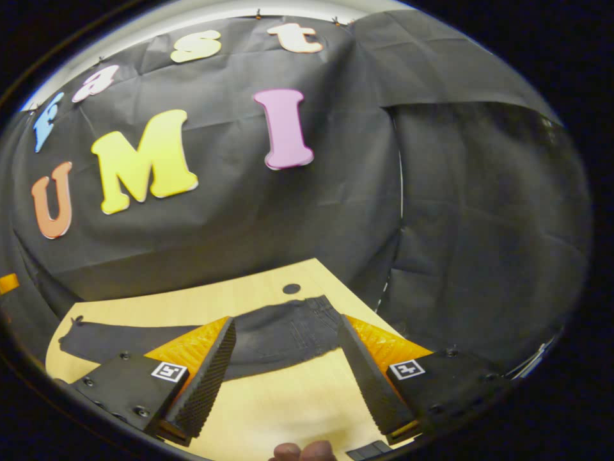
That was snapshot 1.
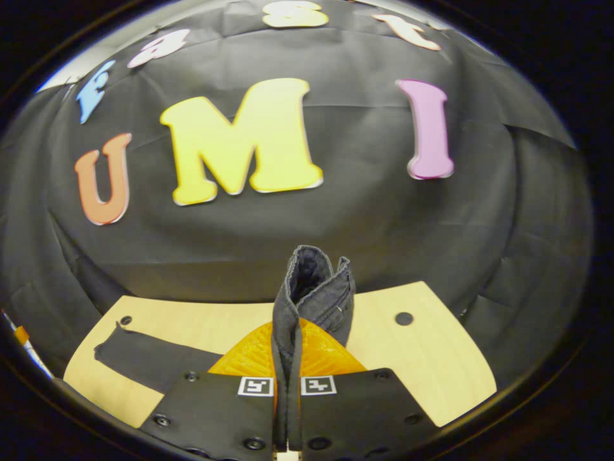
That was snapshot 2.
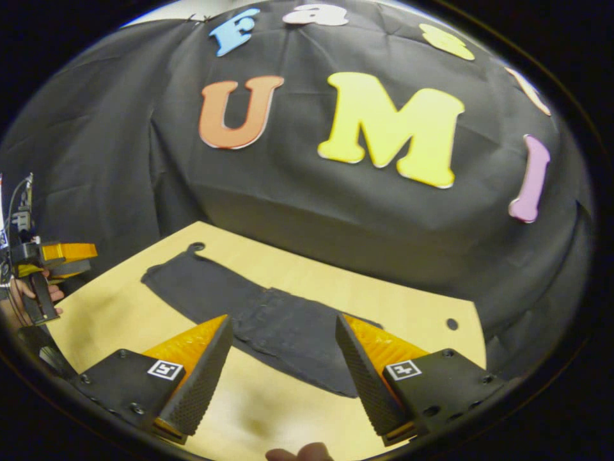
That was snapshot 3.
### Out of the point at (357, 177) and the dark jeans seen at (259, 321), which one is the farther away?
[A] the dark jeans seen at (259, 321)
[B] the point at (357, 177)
B

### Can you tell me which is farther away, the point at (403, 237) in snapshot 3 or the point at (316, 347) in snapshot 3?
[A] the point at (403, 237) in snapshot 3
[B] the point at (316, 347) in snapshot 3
A

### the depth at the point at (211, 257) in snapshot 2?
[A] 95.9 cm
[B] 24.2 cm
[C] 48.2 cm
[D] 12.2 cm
C

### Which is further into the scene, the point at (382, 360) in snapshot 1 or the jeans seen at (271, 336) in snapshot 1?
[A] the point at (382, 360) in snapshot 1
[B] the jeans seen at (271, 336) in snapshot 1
B

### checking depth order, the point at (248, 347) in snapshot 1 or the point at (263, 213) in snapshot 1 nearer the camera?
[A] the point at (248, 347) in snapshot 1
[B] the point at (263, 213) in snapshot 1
A

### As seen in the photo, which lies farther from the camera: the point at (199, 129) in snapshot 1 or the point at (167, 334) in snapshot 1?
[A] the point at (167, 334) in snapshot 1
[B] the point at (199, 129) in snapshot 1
B

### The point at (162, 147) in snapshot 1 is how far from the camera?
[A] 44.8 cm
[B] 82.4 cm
A

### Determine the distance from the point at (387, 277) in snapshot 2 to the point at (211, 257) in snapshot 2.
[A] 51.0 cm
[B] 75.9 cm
A

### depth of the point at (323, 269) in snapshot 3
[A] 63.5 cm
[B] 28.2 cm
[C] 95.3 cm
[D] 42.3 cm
A

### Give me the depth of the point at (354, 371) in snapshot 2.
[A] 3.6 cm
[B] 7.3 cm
B

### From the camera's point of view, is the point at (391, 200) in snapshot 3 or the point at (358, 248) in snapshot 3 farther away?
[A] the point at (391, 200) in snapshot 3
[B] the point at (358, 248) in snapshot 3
B

